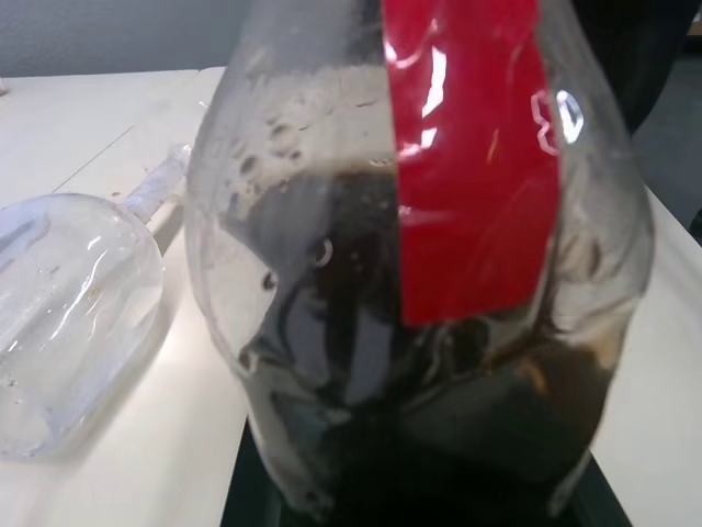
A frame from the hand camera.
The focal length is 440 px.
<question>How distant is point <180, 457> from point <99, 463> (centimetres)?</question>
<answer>~3.2 cm</answer>
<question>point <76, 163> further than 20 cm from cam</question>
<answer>yes</answer>
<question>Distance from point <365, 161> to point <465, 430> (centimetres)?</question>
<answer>~6.2 cm</answer>
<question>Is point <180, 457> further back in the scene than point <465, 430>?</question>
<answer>yes</answer>
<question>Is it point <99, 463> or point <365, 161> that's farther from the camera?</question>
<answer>Probably point <99, 463>.</answer>
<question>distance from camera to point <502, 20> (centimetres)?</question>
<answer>9.6 cm or so.</answer>
